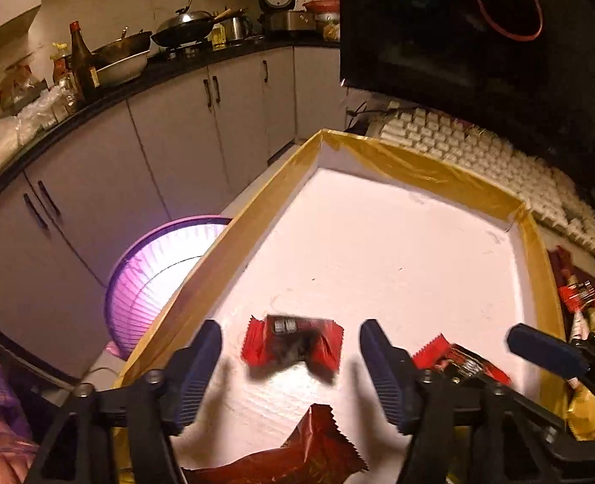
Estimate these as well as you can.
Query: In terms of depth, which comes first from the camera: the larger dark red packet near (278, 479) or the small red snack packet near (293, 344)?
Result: the larger dark red packet
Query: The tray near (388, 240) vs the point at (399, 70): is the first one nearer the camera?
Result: yes
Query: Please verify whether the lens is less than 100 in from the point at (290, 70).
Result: yes
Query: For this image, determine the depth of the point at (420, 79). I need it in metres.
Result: about 0.288 m
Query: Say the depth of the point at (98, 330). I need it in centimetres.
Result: about 73.3 cm
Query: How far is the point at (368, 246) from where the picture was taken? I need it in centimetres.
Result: about 19.4 cm
